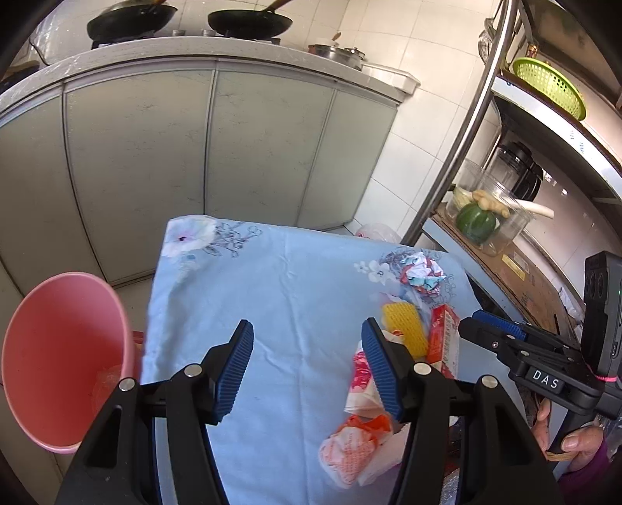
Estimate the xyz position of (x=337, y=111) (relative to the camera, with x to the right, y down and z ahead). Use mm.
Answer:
(98, -529, 706)

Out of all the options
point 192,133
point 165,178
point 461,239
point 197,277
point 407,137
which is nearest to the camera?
point 197,277

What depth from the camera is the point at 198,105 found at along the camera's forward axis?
455 millimetres

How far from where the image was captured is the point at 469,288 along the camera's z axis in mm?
380

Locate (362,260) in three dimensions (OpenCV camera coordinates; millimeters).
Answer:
(83, -4, 366)

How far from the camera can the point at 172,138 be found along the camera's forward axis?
1.561 feet

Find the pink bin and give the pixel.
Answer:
(62, 361)

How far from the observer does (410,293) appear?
0.347 meters

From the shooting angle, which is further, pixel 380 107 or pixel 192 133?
pixel 380 107

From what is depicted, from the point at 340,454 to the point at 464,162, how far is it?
0.580 metres

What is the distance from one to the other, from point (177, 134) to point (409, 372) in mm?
661

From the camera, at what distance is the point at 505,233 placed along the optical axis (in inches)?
16.63

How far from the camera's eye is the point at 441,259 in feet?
1.359

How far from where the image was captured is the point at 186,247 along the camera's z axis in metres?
0.282

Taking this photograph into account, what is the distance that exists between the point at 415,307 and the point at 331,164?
2.362 ft

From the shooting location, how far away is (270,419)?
180 millimetres

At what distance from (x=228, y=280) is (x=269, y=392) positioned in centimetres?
14.0

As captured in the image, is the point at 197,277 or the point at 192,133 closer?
the point at 197,277
